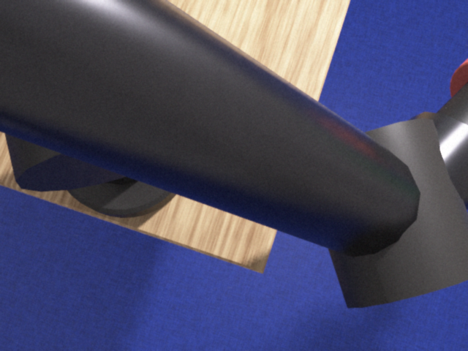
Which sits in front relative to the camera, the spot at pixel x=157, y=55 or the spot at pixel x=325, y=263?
the spot at pixel x=157, y=55

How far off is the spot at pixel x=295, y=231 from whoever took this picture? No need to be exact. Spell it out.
twenty-nine centimetres

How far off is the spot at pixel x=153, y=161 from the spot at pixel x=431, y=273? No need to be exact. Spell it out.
twenty centimetres

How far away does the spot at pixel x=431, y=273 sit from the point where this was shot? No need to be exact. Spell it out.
thirty-two centimetres

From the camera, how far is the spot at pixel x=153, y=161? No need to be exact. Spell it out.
twenty-one centimetres

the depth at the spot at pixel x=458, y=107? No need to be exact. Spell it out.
thirty-eight centimetres

